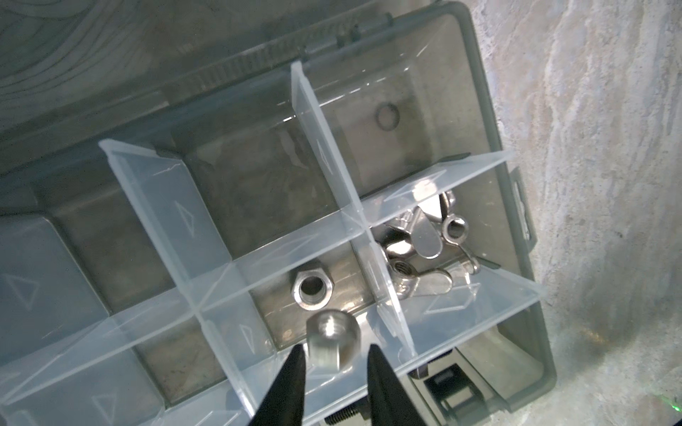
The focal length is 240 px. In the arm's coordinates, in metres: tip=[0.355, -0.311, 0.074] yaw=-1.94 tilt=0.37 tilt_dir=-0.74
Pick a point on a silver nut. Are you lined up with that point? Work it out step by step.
Silver nut: at (313, 286)
Where the gripper would land: (321, 295)
Offset right in the image ≈ -0.005 m
Offset up in the image ≈ 0.004 m
Image right, in the arm's axes = (cos(yaw), sin(yaw)) = (cos(-1.94), sin(-1.94)) = (-0.361, -0.933)
Image up, in the arm's axes = (-sin(yaw), cos(yaw)) = (0.933, -0.361)
Move = offset right · image right + offset up · image up = -0.005 · (-0.361, -0.933) + 0.004 · (0.933, -0.361) = (0.006, 0.003) m
New position = tip + move = (0.355, -0.311) + (0.006, 0.003) = (0.361, -0.308) m
Distance to move = √(0.006² + 0.003²) = 0.007 m
Lined up (within 0.02 m)? 0.007 < 0.02, so yes
